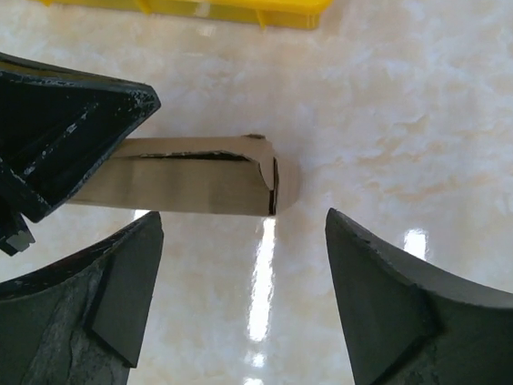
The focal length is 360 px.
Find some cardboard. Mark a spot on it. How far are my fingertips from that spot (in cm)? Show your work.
Where the fingertips would meet: pixel (244, 218), depth ≈ 14.9 cm
Cardboard: pixel (236, 176), depth ≈ 18.6 cm
Forward = object depth - fingertip depth = 18.6 - 14.9 = 3.7 cm
Right of the fingertips ≈ -0.5 cm
Down from the fingertips ≈ -1.7 cm
Total distance = √(forward² + right² + down²) = √(3.7² + (-0.5)² + (-1.7)²) = 4.1 cm
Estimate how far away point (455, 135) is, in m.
0.298
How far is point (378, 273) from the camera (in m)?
0.091
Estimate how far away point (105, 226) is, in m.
0.349
